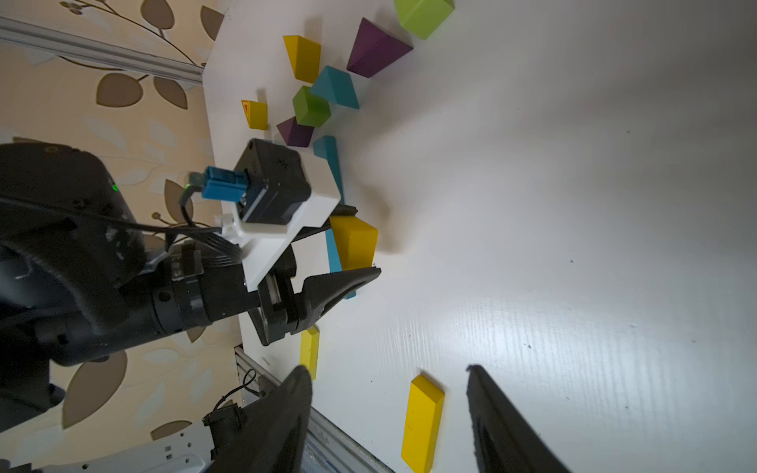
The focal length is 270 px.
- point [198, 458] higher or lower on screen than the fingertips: Lower
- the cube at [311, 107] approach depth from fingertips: 25.8 cm
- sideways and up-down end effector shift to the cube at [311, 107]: Left 8.3 cm, up 7.2 cm
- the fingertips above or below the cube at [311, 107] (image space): Below
